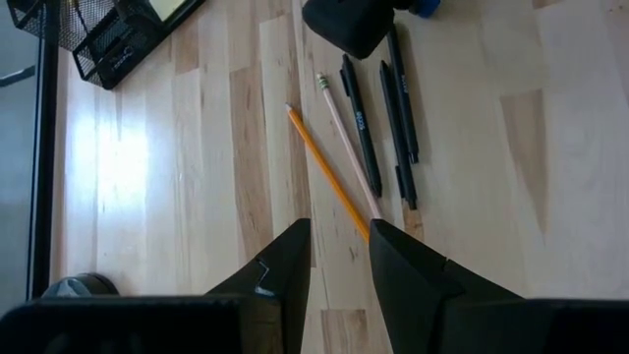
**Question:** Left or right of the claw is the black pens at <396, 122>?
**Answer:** Right!

